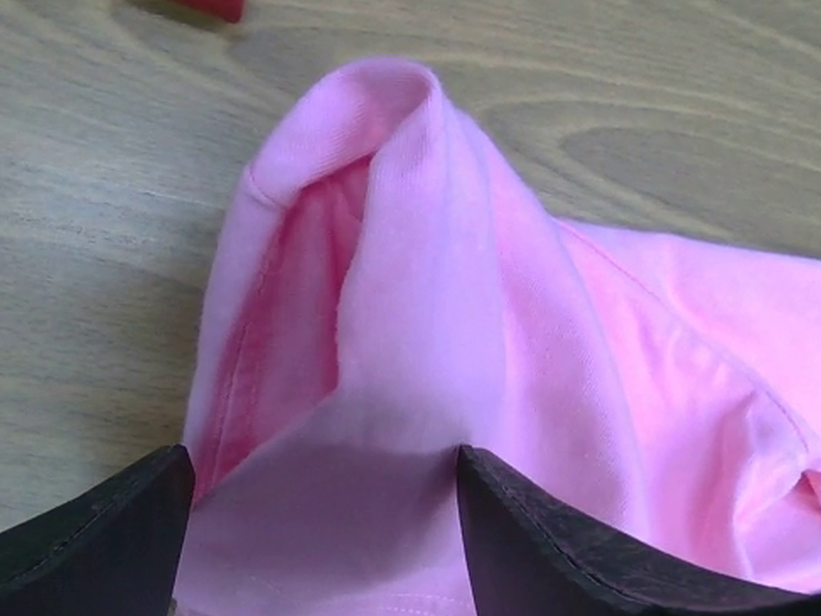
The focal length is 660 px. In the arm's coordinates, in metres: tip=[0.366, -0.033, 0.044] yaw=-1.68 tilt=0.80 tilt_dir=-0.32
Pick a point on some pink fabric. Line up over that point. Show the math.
Pink fabric: pixel (402, 309)
Spot straight below the gripper: (322, 459)
Error right in the picture ≈ 0.012 m
Error up in the picture ≈ 0.034 m
Picture right, in the arm's axes = (cos(yaw), sin(yaw)) = (cos(-1.68), sin(-1.68)) = (-0.109, -0.994)
Picture up, in the arm's axes = (-sin(yaw), cos(yaw)) = (0.994, -0.109)
Move = error right × picture right + error up × picture up = 0.012 × (-0.109, -0.994) + 0.034 × (0.994, -0.109) = (0.032, -0.016) m
Goal = tip + move = (0.366, -0.033) + (0.032, -0.016) = (0.398, -0.049) m
Length of the move = √(0.032² + (-0.016)²) = 0.036 m
Already lined up (within 0.02 m)? 0.036 ≥ 0.02, so no
